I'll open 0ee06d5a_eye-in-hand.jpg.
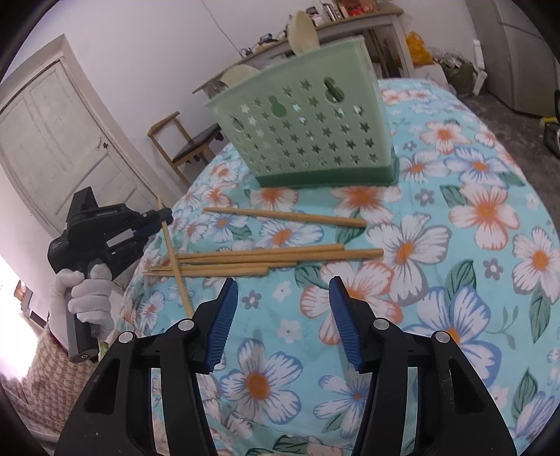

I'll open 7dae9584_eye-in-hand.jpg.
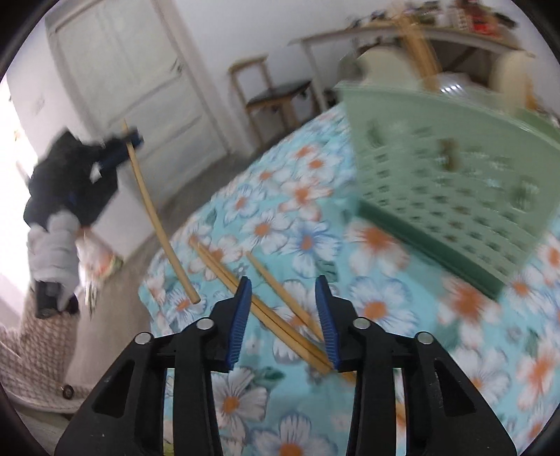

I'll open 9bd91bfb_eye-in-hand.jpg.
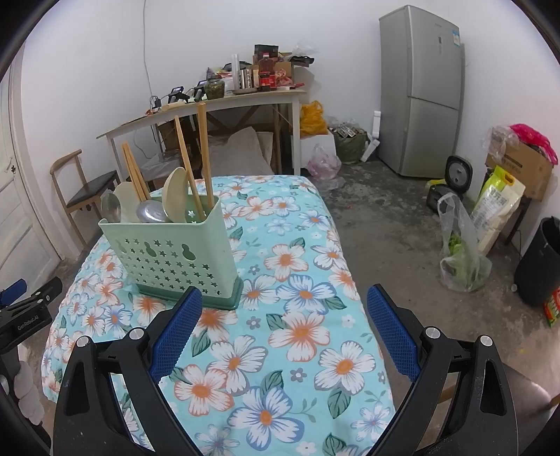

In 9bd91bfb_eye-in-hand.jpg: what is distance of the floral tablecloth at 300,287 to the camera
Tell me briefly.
The floral tablecloth at 300,287 sits about 11.2 inches away.
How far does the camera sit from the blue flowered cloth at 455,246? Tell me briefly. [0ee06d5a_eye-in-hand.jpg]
It's about 4.6 inches away.
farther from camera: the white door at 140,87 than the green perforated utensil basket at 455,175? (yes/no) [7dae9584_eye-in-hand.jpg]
yes
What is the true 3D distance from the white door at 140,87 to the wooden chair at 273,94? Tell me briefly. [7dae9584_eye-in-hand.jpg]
Just about 37.7 inches.
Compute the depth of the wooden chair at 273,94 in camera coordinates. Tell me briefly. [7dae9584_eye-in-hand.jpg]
Approximately 46.2 inches.
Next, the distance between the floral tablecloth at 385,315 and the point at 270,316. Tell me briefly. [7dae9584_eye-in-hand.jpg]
About 3.9 inches, straight-line.
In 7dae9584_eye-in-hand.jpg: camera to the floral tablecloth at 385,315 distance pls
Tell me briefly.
That's 5.9 inches.
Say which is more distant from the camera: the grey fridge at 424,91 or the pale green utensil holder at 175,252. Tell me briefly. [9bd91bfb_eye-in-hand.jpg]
The grey fridge sits farther back.
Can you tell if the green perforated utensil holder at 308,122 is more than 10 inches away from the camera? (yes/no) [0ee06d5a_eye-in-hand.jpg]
no
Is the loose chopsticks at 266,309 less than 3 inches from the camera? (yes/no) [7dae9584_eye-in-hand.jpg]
no
